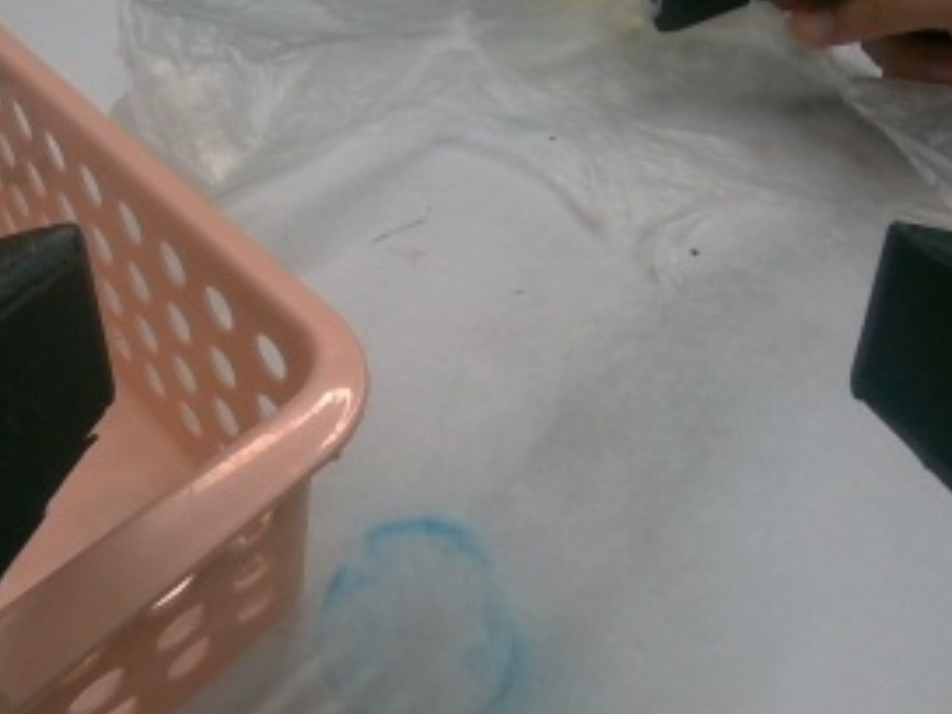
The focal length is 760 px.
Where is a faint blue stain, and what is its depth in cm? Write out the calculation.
Pixel: (432, 614)
Edges: (316, 616), (509, 616)
Size in the image = 509 - 316 = 193 px
Real size ≈ 4.4 cm
Depth = focal length × real size / size in the image = 760 × 4.4 / 193 = 17.3 cm
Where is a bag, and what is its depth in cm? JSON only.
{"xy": [491, 103], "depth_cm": 32.2}
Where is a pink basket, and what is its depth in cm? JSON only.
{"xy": [229, 313], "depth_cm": 13.5}
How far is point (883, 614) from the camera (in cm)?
18.5
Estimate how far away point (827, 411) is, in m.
0.229
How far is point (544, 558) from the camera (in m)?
0.185
